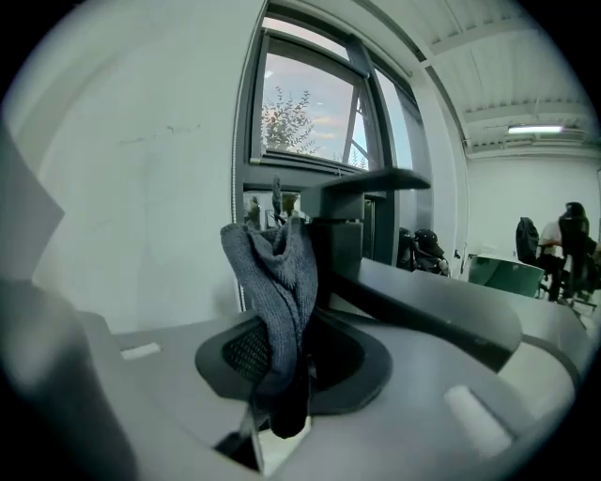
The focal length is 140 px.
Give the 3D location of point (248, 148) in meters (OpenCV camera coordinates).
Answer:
(-0.158, -0.283, 0.401)

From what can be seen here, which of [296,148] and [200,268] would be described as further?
[296,148]

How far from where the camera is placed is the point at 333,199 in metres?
0.10

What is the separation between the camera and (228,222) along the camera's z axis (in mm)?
153

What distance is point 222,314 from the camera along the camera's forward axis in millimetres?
155

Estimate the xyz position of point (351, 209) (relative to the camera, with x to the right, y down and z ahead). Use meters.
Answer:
(0.040, -0.021, 0.100)

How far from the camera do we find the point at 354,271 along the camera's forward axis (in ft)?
0.29

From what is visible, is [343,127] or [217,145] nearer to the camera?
[217,145]

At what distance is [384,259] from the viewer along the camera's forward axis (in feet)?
2.51

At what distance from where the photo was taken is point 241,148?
345 mm

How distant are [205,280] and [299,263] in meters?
0.13

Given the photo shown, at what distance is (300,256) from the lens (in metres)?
0.09

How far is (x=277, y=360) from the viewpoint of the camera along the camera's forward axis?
0.264ft

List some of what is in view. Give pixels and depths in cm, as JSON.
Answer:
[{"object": "cloth", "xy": [274, 273], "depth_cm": 8.3}, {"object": "faucet", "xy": [413, 315], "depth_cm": 4.8}]

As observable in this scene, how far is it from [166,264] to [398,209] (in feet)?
3.10

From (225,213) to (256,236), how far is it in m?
0.09

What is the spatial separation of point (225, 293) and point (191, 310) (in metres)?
0.05

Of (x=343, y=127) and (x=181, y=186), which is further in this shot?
(x=343, y=127)
